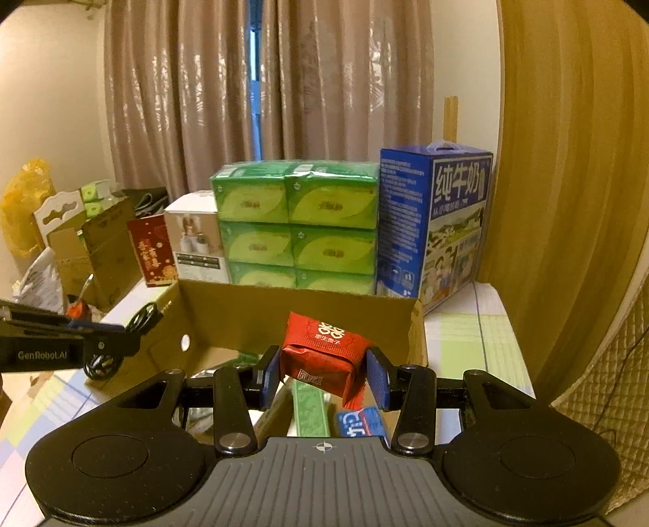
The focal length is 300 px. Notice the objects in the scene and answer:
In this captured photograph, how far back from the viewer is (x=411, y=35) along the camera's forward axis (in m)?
0.97

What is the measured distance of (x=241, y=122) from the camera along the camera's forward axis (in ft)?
4.27

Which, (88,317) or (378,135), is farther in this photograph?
(378,135)

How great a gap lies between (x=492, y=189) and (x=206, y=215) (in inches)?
20.74

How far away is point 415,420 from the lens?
0.210ft

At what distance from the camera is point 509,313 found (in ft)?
2.01

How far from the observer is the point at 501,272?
1.862 feet

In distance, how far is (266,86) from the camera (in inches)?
44.80

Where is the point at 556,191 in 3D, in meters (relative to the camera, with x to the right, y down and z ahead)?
(0.465, -0.175, 0.452)

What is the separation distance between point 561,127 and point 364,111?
929mm

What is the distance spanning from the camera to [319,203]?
43.1 cm

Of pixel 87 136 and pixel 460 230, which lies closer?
pixel 460 230

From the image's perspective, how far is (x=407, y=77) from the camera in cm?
107.6

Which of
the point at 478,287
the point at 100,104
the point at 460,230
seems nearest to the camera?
the point at 460,230

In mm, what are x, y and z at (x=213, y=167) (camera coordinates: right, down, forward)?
(-570, -586, 1436)

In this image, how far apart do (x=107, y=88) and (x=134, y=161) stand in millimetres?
546

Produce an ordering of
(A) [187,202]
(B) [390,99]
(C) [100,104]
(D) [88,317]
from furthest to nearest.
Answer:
(C) [100,104] → (B) [390,99] → (D) [88,317] → (A) [187,202]

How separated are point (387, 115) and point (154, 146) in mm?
1267

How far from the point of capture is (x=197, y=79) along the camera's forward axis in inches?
46.07

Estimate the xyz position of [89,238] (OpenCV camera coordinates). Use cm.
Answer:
(-90.4, -16.0, 91.1)

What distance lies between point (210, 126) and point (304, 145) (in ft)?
1.65

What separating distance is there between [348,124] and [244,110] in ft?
1.60

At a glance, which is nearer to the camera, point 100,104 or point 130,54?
point 130,54
